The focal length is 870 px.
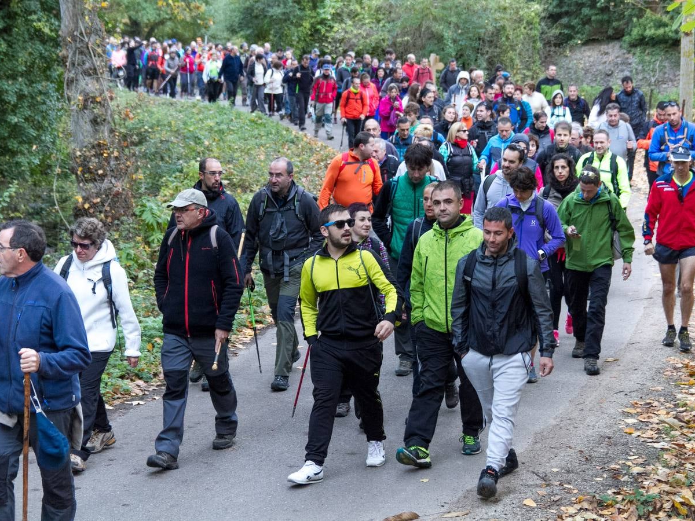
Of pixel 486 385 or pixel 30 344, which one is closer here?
pixel 30 344

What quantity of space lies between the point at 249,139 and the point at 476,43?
15669 millimetres

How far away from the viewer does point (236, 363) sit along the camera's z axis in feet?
33.0

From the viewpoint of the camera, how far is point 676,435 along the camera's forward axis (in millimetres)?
7361

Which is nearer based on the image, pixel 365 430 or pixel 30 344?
pixel 30 344

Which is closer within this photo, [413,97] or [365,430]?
[365,430]

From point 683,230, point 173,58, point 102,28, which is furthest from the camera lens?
point 173,58

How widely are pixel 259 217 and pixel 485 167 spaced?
5.37m

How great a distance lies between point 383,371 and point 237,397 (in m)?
1.65

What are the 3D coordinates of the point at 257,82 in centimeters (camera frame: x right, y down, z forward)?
(-300, -593, 2903)

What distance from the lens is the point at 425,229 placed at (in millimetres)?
7816

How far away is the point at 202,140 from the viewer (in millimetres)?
22135

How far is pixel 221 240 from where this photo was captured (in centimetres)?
702

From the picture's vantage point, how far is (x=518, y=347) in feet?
20.5

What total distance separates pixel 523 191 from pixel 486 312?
2.56 m

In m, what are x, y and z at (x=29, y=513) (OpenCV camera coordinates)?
(-2.23, 1.78, 6.11)

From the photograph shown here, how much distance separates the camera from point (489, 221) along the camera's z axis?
20.3 ft

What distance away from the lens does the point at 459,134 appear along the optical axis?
40.9 ft

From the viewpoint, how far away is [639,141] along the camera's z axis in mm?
19082

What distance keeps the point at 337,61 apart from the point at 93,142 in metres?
14.3

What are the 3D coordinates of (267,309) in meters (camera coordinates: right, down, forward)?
(-1.16, 0.71, 12.57)

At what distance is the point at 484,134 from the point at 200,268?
10.5 m

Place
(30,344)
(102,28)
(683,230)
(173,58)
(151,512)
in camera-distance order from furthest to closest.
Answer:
1. (173,58)
2. (102,28)
3. (683,230)
4. (151,512)
5. (30,344)
